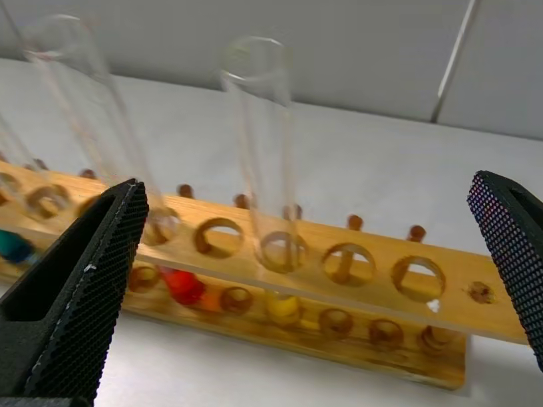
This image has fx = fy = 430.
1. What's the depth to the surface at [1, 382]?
About 2.6 inches from the camera.
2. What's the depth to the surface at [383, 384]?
About 9.4 inches from the camera.
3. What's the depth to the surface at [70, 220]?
About 8.1 inches from the camera.
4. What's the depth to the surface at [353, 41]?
About 13.0 inches from the camera.
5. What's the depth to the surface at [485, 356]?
About 9.8 inches from the camera.
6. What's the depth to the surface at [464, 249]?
About 11.5 inches from the camera.
